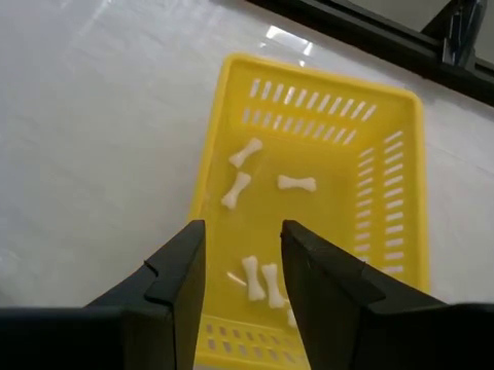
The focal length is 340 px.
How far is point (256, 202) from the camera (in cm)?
21.1
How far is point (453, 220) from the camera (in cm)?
22.6
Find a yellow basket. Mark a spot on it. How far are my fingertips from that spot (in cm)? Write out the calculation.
Where the fingertips would meet: pixel (251, 239), depth ≈ 10.9 cm
Yellow basket: pixel (337, 124), depth ≈ 21.1 cm
Forward = object depth - fingertip depth = 21.1 - 10.9 = 10.2 cm
Right of the fingertips ≈ 6.4 cm
Down from the fingertips ≈ -5.5 cm
Distance = sqrt(forward^2 + right^2 + down^2) = sqrt(10.2^2 + 6.4^2 + (-5.5)^2) = 13.2 cm
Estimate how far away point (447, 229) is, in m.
0.224
